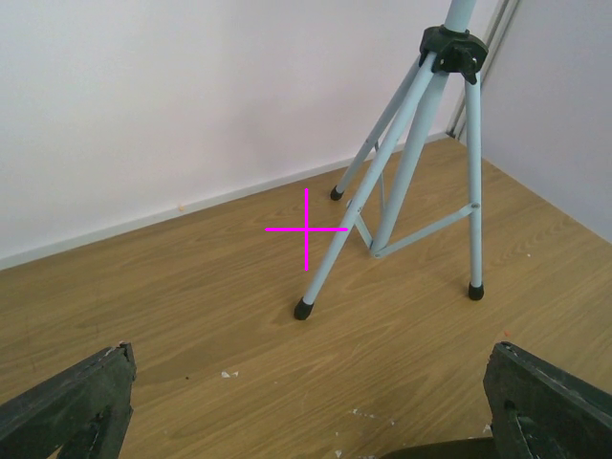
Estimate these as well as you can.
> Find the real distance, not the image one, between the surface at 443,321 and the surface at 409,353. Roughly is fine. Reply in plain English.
Roughly 7 cm.
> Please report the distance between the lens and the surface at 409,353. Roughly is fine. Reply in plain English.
Roughly 44 cm from the viewpoint.
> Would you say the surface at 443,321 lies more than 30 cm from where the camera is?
Yes.
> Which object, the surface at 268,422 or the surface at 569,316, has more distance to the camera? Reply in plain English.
The surface at 569,316 is deeper.
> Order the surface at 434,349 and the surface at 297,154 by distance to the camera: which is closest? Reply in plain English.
The surface at 434,349 is the nearer one.
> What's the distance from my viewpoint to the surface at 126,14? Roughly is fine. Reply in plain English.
It's about 39 cm away.
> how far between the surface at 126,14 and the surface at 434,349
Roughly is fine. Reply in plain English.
Approximately 51 cm.
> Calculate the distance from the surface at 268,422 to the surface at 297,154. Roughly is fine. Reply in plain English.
I'd say 44 cm.
